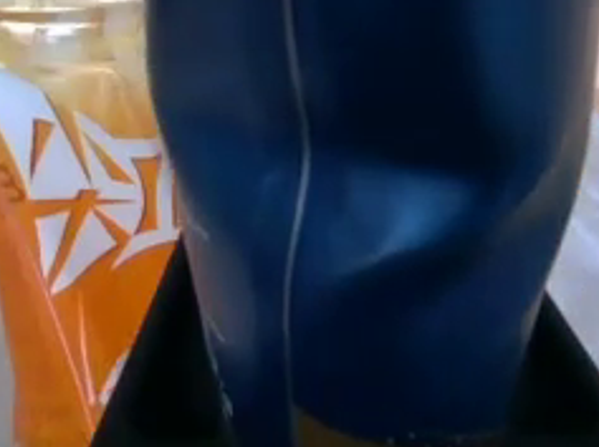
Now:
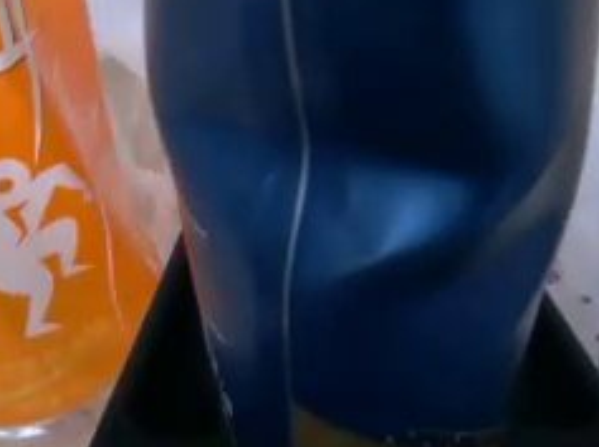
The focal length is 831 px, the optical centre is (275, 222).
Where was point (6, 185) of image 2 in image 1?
hidden
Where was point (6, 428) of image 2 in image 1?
out of view
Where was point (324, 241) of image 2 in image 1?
on the gripper
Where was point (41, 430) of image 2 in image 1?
out of view
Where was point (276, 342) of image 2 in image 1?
on the gripper
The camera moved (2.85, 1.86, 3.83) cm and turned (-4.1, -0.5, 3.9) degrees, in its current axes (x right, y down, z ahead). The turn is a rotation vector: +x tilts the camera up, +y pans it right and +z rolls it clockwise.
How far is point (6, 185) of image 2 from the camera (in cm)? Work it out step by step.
Same point in image 1: hidden, so can't triangulate
Depth by eye ≈ 16.0 cm
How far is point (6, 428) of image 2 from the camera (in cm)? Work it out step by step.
Same point in image 1: out of view, so can't triangulate
Depth by eye ≈ 19.3 cm
